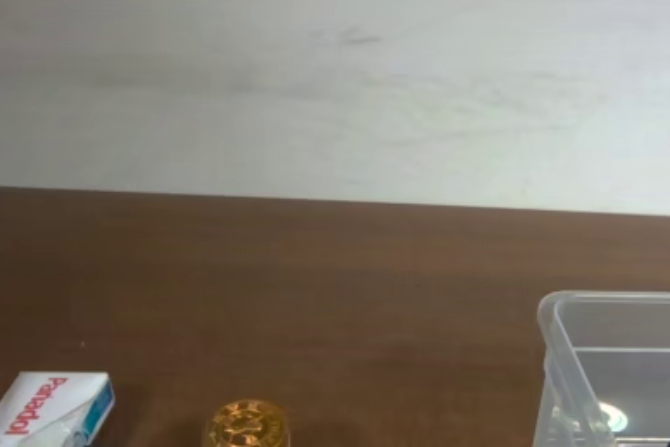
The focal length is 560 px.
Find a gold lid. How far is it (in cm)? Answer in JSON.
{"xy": [246, 439], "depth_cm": 25.8}
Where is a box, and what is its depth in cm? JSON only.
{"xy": [54, 406], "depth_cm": 29.2}
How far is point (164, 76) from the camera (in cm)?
57.1
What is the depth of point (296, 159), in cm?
61.1
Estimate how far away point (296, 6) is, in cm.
53.8
